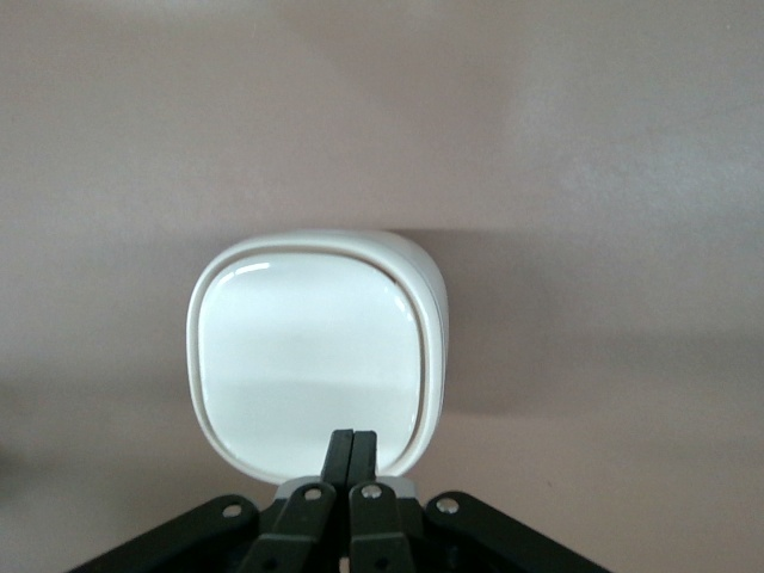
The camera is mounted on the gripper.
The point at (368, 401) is 13.6 centimetres above the table.
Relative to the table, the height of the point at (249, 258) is 13.3 centimetres.
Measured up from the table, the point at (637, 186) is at 0.0 centimetres.
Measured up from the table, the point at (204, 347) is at 14.1 centimetres.
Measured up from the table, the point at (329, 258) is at 13.5 centimetres.
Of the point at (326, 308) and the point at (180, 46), the point at (326, 308) is higher.
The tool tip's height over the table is 20.2 centimetres.
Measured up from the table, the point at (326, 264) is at 13.6 centimetres.
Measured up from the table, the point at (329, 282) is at 13.7 centimetres.
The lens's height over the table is 34.2 centimetres.
